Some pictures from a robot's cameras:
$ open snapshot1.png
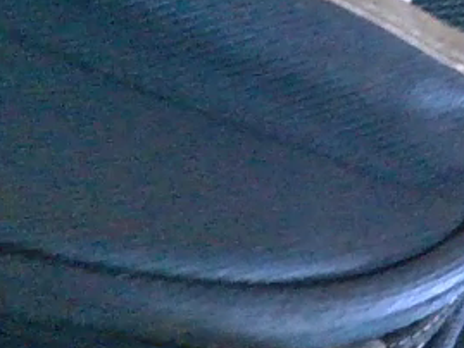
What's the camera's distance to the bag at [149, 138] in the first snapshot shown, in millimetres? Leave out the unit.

87

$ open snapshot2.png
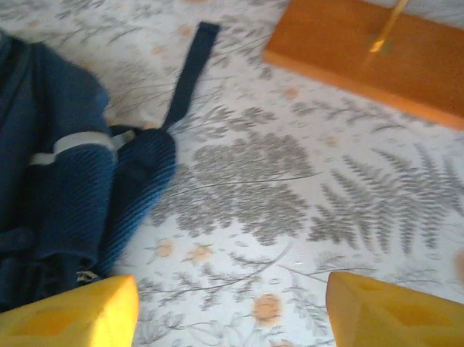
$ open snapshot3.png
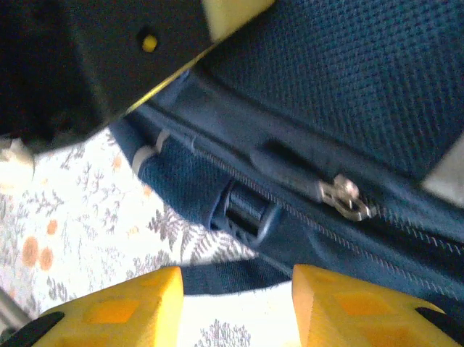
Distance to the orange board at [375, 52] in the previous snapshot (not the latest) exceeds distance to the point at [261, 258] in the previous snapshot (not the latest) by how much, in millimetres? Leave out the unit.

68

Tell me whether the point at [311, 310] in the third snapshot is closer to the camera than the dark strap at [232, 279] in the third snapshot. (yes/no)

Yes.

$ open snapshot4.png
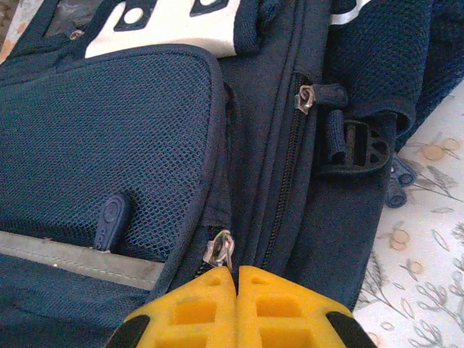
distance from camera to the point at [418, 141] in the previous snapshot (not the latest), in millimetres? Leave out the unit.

73

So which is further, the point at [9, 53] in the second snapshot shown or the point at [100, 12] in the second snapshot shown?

point at [100, 12] in the second snapshot shown

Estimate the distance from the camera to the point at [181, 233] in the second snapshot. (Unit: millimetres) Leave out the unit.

251

